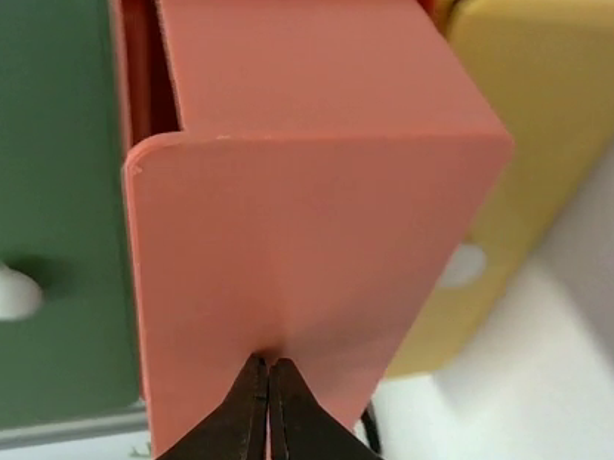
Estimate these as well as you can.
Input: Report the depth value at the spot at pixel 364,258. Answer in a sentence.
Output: The depth is 119 mm.
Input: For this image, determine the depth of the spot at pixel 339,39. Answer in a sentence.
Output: I'd say 112 mm.
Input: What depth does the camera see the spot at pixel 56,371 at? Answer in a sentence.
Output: It's about 205 mm away.
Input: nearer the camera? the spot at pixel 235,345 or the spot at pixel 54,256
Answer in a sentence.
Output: The spot at pixel 235,345 is the nearer one.
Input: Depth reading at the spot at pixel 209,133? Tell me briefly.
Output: Somewhere near 88 mm.
